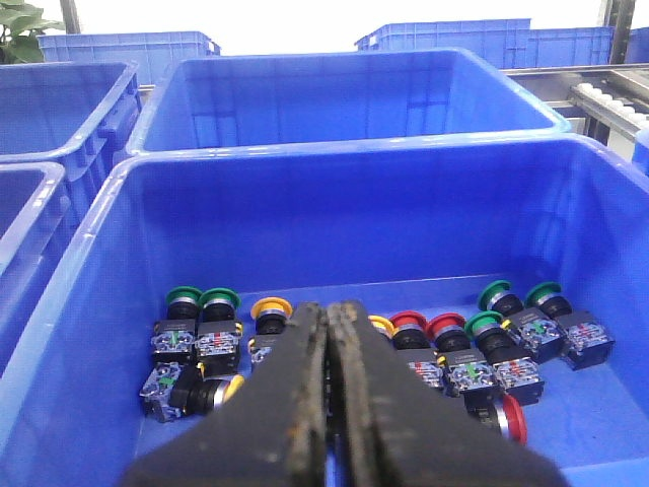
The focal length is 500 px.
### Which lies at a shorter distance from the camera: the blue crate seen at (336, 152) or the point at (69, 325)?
The point at (69, 325)

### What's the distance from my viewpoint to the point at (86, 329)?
About 30.2 centimetres

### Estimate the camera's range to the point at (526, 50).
About 123.8 centimetres

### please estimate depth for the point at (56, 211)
About 39.8 centimetres

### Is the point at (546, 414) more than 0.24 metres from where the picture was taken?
Yep

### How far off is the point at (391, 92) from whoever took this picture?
About 71.3 centimetres

